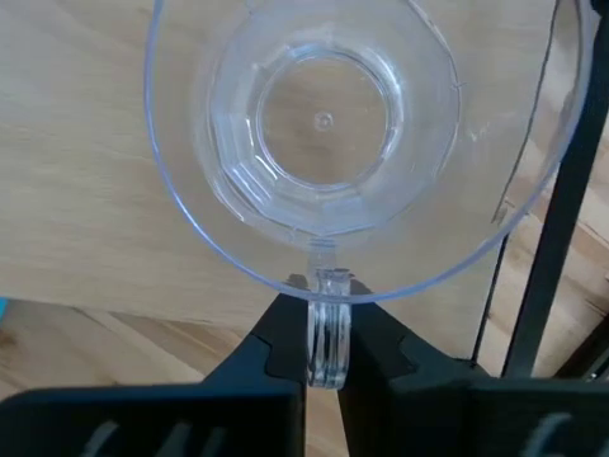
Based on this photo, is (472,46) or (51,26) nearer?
(51,26)

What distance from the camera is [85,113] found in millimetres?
154

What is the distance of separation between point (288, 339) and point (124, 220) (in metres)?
0.116

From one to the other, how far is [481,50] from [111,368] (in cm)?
33.2

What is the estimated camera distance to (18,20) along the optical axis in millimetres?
145

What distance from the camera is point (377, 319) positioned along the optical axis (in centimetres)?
8.3

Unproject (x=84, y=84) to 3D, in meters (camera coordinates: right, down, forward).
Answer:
(-0.084, -0.055, 0.152)

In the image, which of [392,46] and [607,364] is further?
[607,364]

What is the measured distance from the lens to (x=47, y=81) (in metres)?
0.150

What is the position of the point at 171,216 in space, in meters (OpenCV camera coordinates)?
(-0.054, -0.005, 0.164)

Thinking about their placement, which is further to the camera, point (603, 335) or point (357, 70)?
point (603, 335)

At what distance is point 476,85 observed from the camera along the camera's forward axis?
0.578 ft

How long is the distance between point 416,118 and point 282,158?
5.9 cm

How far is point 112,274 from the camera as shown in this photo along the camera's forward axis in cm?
16.5

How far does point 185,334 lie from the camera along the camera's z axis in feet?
1.075

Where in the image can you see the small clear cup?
[326,127]

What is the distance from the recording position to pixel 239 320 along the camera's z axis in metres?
0.175

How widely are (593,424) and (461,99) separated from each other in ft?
0.529
